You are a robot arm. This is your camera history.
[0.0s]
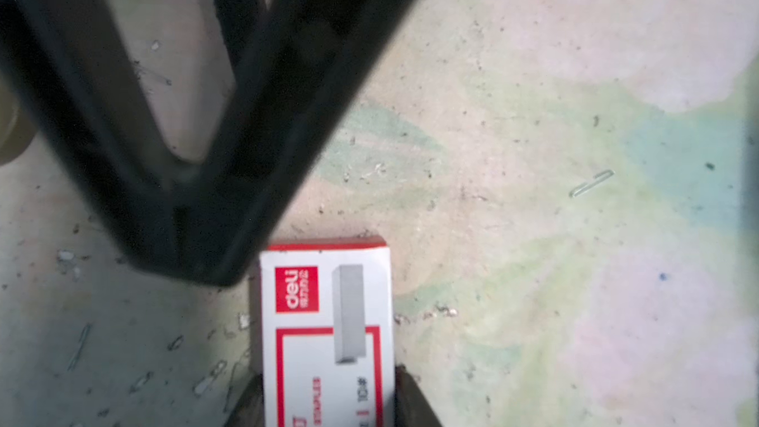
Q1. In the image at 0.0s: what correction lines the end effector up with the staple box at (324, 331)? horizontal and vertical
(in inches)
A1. Left: 0.0 inches / up: 0.7 inches.

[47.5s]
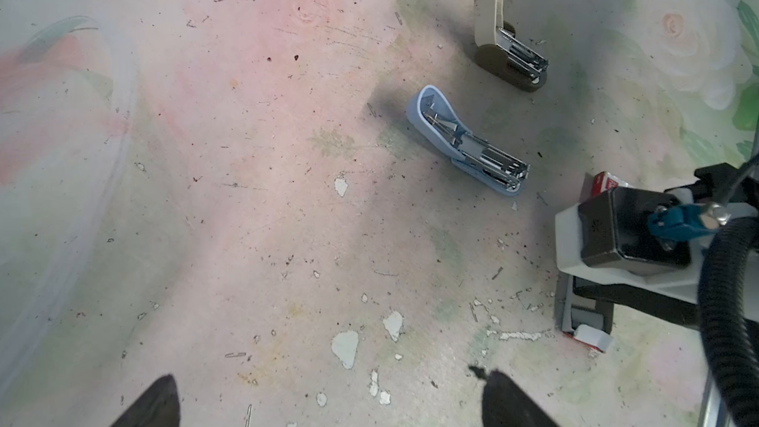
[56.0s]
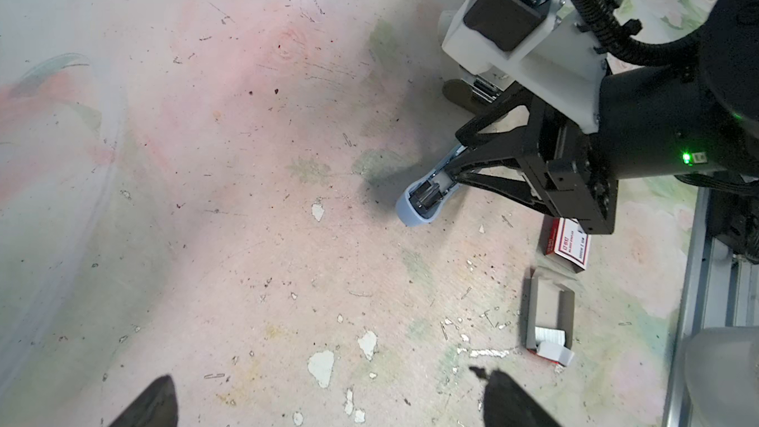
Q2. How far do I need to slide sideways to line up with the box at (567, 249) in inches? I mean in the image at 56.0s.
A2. Right: 7.8 inches.

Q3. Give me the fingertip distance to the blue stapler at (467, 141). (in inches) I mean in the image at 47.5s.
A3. 8.8 inches.

